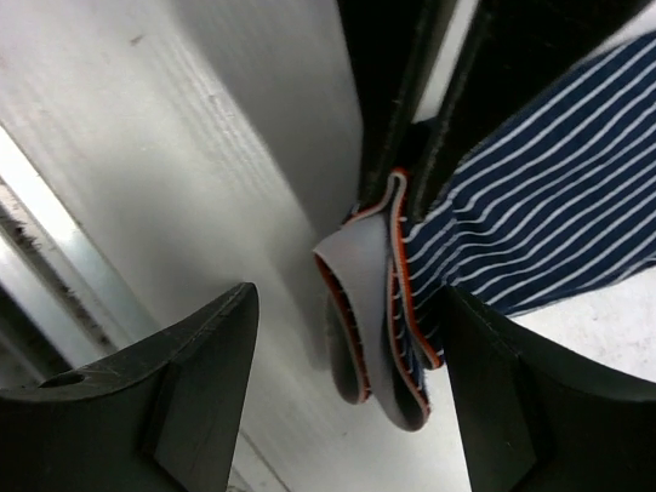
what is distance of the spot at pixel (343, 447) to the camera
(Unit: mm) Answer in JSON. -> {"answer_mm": 181}
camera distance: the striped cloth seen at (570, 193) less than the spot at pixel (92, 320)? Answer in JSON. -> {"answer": false}
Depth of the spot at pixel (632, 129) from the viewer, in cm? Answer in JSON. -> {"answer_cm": 19}
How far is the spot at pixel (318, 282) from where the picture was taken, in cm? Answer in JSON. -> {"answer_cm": 16}
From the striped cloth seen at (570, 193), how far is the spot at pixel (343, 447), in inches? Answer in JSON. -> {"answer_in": 5}
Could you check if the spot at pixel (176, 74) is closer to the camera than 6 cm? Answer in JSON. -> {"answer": false}
